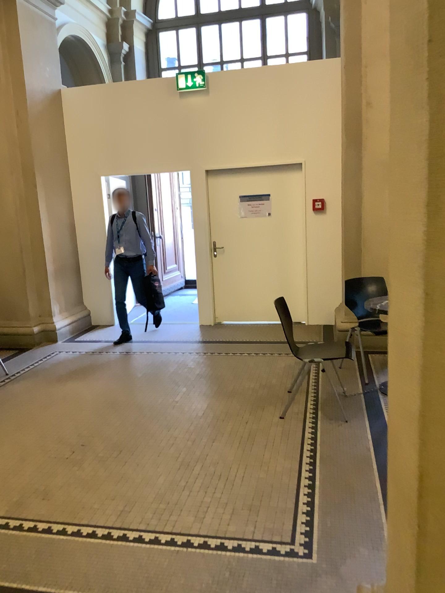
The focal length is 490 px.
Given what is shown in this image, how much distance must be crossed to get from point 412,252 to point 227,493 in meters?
2.08

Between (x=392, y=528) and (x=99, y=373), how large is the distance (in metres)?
3.75

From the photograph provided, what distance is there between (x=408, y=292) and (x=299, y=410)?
108 inches

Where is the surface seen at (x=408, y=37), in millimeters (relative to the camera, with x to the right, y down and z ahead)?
(375, -509, 995)

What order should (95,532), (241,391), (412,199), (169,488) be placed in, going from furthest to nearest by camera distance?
(241,391), (169,488), (95,532), (412,199)

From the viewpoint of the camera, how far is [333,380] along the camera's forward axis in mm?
3838

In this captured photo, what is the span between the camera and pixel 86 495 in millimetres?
2711

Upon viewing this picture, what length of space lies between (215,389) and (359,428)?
1308 mm

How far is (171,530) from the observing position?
7.78ft

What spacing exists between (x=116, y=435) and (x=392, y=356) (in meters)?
2.62

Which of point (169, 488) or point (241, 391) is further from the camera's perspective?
point (241, 391)

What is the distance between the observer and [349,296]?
3992mm

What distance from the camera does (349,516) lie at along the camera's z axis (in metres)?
2.40

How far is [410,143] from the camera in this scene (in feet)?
3.27

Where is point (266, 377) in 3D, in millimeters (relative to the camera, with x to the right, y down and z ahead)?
(401, 780, 4398)

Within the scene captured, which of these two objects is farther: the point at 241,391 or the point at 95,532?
the point at 241,391

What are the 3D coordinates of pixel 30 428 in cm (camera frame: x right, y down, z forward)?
(-139, 101, 359)

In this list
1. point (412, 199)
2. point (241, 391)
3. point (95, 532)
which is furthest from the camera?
point (241, 391)

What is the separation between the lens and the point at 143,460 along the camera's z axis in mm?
3051

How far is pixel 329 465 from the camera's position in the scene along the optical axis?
113 inches

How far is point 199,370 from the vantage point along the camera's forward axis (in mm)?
4656

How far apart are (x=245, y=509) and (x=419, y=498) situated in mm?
1673

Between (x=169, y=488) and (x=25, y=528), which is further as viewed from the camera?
(x=169, y=488)
